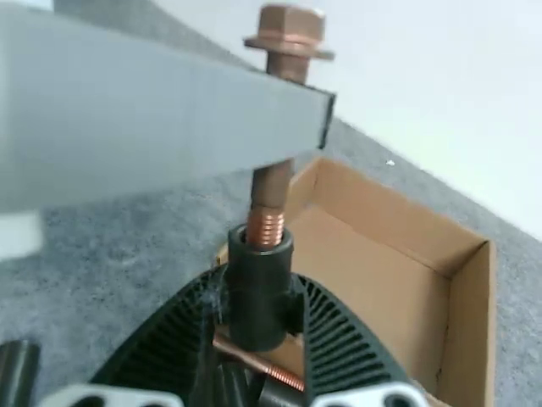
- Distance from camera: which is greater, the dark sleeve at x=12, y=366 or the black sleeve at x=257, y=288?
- The dark sleeve, it's more distant.
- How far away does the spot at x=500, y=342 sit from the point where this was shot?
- Approximately 28 cm.
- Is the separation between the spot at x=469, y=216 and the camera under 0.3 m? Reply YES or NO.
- NO
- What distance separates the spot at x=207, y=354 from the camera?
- I'd estimate 9 cm.
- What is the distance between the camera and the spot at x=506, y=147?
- Somewhere near 40 cm.
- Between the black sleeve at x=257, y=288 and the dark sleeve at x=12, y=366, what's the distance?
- ~14 cm
